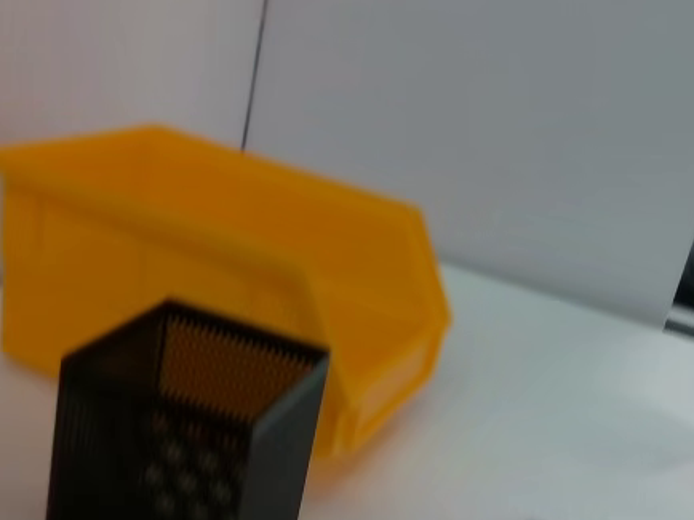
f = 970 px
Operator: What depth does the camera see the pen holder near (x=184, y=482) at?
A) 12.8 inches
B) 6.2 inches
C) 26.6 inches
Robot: A
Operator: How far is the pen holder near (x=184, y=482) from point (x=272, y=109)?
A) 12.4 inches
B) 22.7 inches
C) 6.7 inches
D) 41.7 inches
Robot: B
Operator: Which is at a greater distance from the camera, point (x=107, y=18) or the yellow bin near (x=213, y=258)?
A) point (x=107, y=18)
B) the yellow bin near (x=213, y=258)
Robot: A
